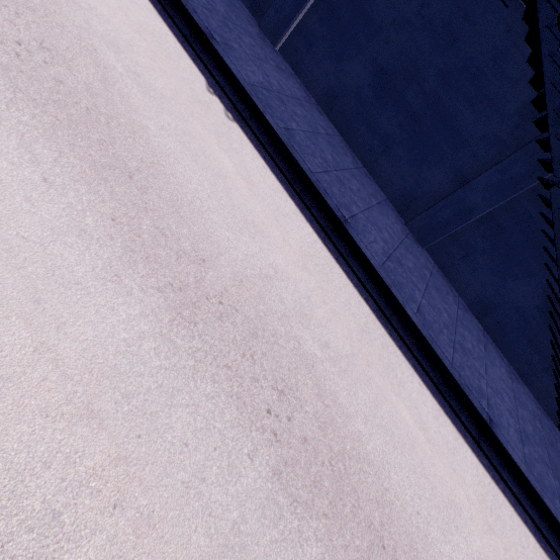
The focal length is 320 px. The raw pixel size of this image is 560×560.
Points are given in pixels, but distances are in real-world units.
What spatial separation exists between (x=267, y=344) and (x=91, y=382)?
1962 millimetres

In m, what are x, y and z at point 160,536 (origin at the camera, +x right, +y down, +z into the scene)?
(-0.84, 1.79, 2.27)

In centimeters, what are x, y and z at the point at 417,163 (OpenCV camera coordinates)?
(406, -346, 966)

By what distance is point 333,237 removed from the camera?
6.58 meters

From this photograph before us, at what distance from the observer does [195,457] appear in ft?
8.83

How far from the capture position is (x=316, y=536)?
10.2 feet

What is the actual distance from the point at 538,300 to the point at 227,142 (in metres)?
9.44

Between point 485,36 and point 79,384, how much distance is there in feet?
36.3

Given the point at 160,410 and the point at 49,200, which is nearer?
the point at 160,410

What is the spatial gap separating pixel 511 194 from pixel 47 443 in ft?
34.8

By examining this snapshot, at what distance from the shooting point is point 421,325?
6791 mm

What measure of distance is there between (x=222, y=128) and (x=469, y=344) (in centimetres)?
782

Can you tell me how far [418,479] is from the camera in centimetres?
465

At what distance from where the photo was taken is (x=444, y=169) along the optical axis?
9.41 meters

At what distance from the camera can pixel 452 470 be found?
538 centimetres

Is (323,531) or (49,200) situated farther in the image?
(323,531)

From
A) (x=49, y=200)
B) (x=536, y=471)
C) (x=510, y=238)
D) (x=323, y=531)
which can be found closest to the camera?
(x=49, y=200)

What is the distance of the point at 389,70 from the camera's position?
9241mm

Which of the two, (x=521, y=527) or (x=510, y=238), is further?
(x=510, y=238)

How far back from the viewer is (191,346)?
125 inches

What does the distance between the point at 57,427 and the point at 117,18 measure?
20.8 feet

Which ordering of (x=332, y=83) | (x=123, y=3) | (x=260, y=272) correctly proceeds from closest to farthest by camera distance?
(x=260, y=272) < (x=123, y=3) < (x=332, y=83)

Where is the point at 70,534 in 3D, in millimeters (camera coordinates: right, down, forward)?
(-1284, 1550, 1956)
